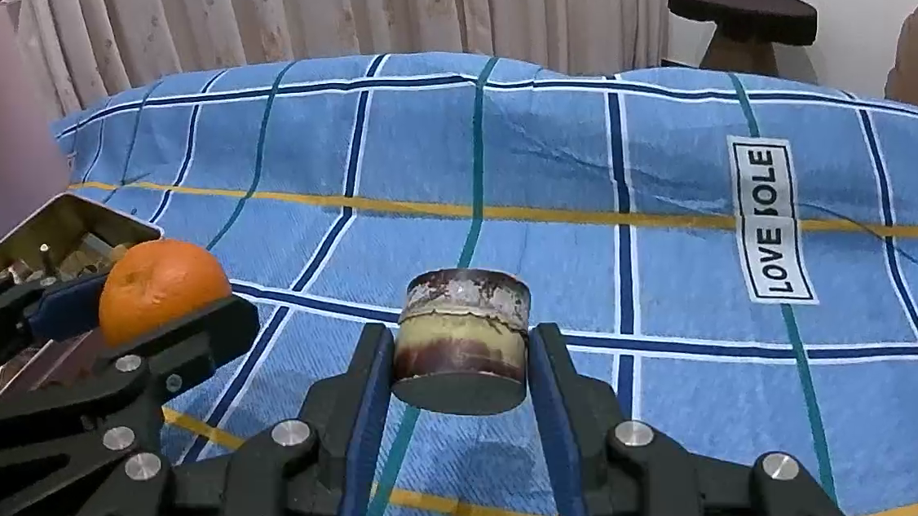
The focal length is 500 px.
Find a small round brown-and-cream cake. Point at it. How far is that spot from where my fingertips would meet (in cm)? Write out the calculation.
Where the fingertips would meet: pixel (460, 346), depth ≈ 12.9 cm
Small round brown-and-cream cake: pixel (461, 341), depth ≈ 10.9 cm
Forward = object depth - fingertip depth = 10.9 - 12.9 = -2.0 cm
Right of the fingertips ≈ 0.0 cm
Down from the fingertips ≈ -0.7 cm
Straight-line distance = sqrt(forward^2 + right^2 + down^2) = sqrt((-2.0)^2 + 0.0^2 + (-0.7)^2) = 2.1 cm
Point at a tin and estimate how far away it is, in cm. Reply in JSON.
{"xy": [77, 231], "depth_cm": 27.6}
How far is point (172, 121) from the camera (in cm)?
35.8
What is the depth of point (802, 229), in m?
0.213
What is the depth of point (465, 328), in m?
0.111
